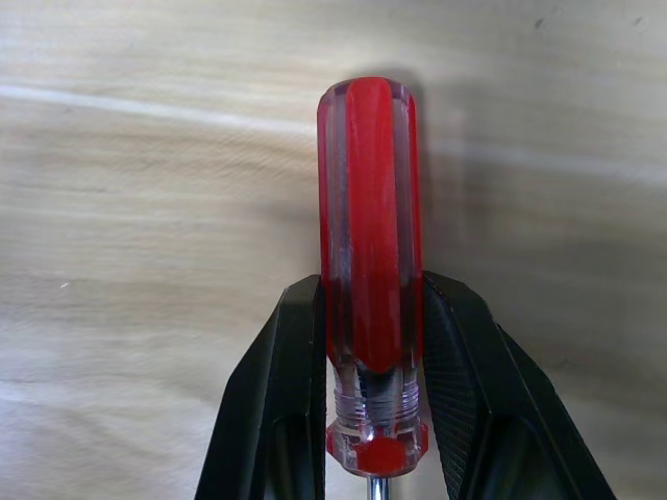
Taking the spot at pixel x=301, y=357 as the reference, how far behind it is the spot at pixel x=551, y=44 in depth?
Roughly 3.7 cm.
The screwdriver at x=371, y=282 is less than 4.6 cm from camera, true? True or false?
False
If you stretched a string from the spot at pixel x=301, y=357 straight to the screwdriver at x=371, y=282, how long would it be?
Roughly 2.5 cm in a straight line.
